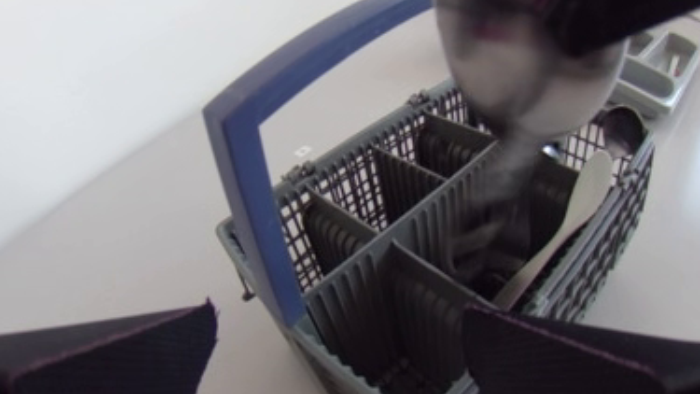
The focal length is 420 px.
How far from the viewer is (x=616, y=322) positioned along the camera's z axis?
241 millimetres

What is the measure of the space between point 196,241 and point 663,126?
1.748 ft

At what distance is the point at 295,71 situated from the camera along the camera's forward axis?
0.119 m

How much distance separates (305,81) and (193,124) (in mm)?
550

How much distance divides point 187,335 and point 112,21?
60.0 cm

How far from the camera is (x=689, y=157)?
0.342 meters

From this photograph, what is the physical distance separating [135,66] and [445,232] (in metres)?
0.557

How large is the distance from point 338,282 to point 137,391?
0.121m

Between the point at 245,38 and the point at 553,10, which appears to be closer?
the point at 553,10

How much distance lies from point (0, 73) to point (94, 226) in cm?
26.5

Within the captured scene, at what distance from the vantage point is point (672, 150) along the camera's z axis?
0.356 m

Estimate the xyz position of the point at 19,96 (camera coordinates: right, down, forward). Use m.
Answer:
(-0.460, -0.145, 0.447)

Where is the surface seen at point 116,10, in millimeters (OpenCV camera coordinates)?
(-338, -276, 508)

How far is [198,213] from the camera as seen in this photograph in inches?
17.13

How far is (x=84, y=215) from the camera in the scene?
19.17 inches

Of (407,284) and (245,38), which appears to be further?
(245,38)

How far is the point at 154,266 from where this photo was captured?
383mm

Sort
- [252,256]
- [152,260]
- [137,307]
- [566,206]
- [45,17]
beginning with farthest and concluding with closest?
[45,17]
[152,260]
[137,307]
[566,206]
[252,256]

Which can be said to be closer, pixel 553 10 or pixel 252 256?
pixel 553 10

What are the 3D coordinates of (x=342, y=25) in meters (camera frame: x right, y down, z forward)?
(-0.002, -0.055, 0.127)

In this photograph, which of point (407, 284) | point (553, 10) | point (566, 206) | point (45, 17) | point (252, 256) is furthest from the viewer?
point (45, 17)

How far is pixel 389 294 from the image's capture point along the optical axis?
20.4 centimetres

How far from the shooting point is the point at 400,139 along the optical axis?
0.910ft
